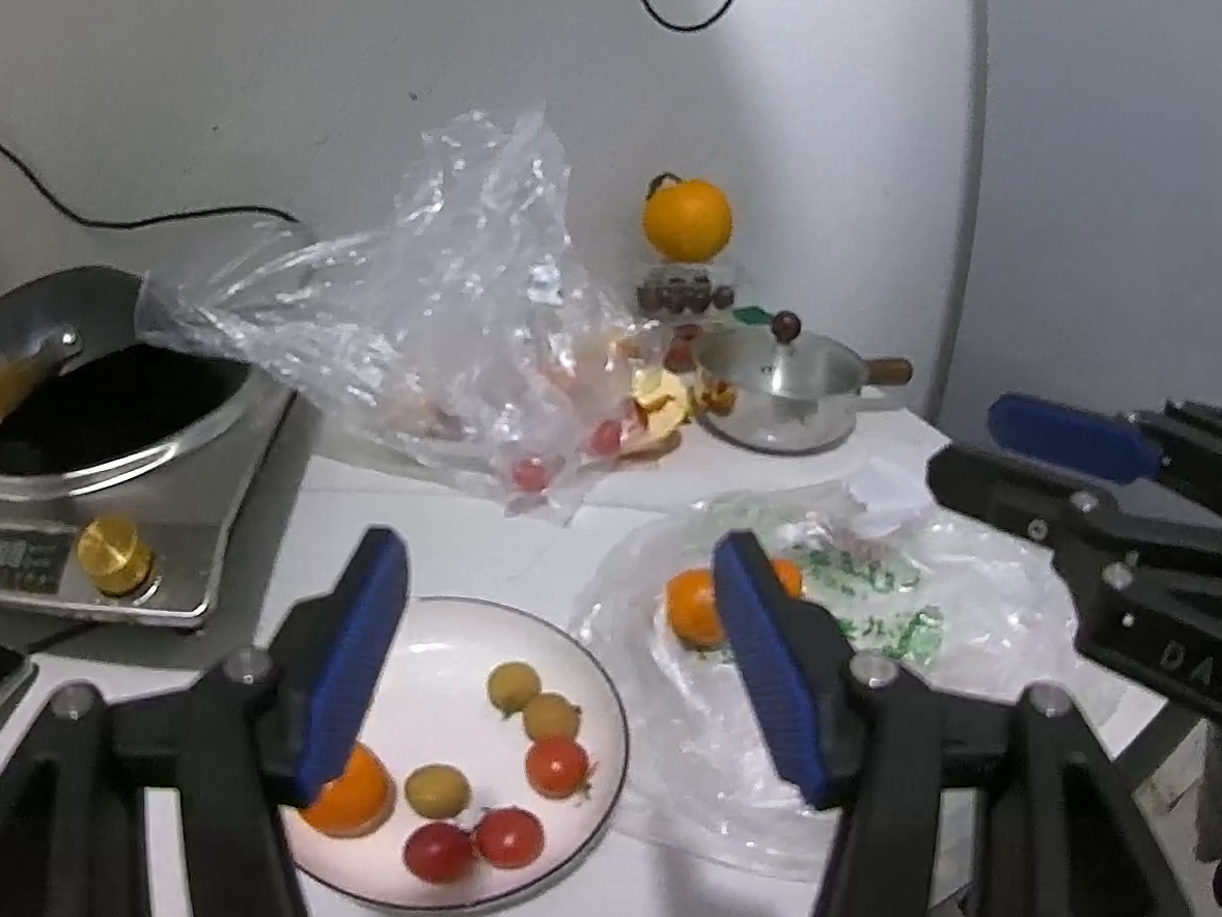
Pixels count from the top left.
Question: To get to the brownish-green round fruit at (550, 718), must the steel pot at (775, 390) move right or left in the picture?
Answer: left

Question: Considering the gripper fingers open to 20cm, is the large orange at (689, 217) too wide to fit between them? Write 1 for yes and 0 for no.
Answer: 0

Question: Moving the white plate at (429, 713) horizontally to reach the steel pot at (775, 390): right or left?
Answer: right

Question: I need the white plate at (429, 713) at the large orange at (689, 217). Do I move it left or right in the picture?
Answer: right

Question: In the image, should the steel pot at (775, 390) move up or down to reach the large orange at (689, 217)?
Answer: up

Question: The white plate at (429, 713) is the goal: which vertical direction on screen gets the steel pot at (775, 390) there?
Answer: down

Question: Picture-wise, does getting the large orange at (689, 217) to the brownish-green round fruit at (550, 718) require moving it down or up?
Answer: down

